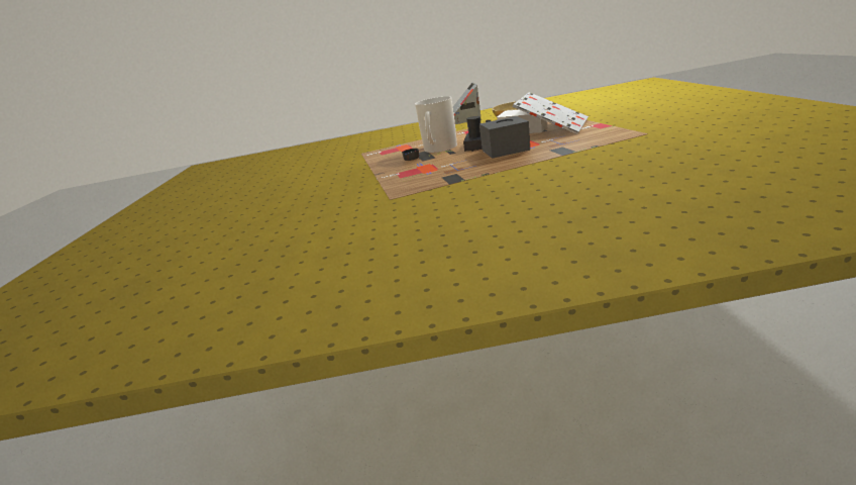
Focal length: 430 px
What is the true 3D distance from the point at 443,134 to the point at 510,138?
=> 17 cm
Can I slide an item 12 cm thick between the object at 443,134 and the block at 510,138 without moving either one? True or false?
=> false
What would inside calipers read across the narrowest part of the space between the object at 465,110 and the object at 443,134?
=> 20 cm
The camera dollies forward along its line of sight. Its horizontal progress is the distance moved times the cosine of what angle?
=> 26°
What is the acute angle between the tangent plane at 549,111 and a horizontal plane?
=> 27°
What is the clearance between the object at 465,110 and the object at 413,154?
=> 29 cm
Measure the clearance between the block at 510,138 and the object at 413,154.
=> 14 cm
